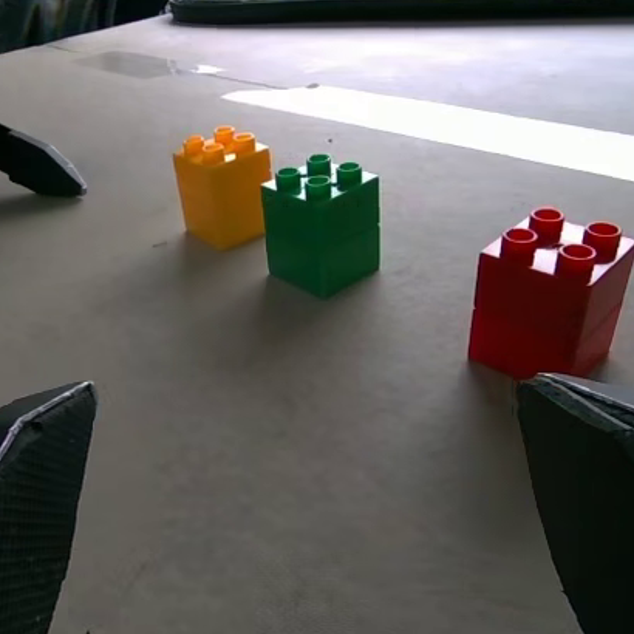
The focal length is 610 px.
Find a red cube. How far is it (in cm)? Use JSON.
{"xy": [549, 293], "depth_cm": 16.8}
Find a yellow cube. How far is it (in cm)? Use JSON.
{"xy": [223, 187], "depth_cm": 26.4}
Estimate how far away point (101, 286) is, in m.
0.26
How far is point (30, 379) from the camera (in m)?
0.21
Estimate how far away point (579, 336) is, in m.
0.17
